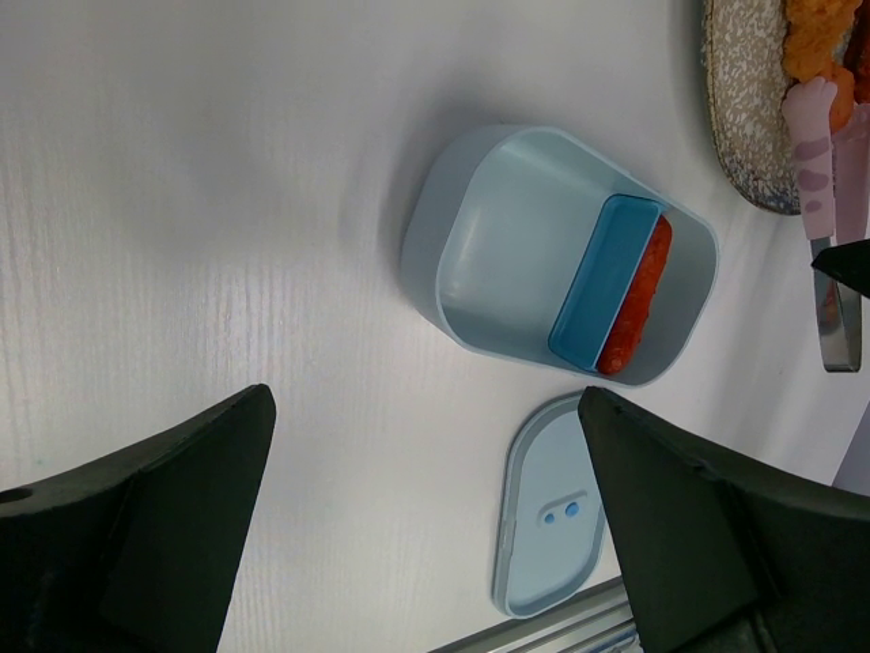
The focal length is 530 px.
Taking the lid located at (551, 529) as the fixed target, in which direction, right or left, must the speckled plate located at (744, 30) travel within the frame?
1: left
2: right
1
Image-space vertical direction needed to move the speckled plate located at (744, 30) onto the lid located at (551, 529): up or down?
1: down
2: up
1
